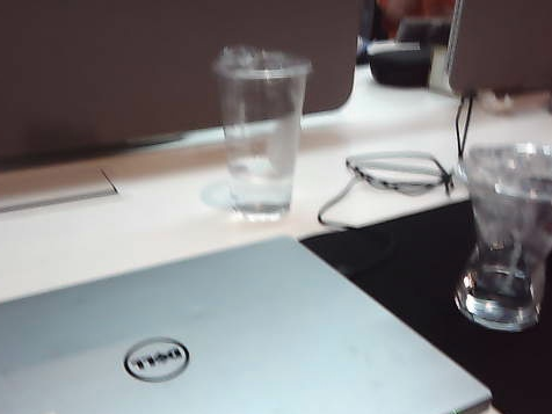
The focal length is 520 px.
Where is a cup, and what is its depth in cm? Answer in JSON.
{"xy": [261, 81], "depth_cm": 46.7}
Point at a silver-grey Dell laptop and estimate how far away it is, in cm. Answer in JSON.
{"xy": [242, 364], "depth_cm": 32.2}
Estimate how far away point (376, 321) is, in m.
0.356
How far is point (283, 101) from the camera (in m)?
0.482
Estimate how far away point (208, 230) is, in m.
0.529
